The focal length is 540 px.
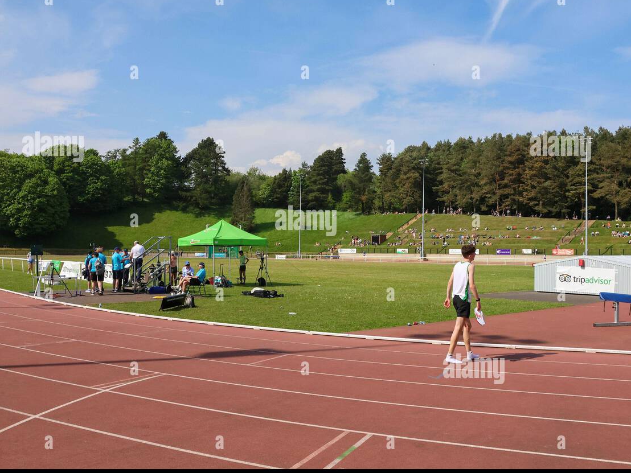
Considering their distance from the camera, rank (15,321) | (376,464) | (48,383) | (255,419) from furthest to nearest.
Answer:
(15,321) → (48,383) → (255,419) → (376,464)

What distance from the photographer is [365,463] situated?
5335 mm

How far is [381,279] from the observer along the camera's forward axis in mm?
32779

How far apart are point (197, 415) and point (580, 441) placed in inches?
179

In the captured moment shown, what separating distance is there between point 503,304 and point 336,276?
1729cm

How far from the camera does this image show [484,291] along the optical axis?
82.3ft

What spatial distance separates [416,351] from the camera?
11.3 metres

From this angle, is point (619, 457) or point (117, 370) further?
point (117, 370)

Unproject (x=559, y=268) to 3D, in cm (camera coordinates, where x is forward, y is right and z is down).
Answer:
(2441, 1088, 146)

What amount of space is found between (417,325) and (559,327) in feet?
12.4

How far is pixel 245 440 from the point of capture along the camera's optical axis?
237 inches

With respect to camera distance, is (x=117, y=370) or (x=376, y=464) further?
(x=117, y=370)

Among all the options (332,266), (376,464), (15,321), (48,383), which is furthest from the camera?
(332,266)

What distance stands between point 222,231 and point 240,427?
20377 mm

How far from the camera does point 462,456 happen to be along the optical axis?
5.54m

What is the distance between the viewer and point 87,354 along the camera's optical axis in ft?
35.4

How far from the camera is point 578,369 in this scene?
9632mm

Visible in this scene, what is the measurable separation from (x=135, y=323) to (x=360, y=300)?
875cm

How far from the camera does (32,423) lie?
6606 mm

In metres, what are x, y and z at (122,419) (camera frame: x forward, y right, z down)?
(6.80, -2.45, 2.32)

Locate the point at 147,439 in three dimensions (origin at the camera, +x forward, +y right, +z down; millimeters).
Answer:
(6069, -1904, 2295)

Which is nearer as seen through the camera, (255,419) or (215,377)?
(255,419)

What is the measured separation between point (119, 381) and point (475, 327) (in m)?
9.62
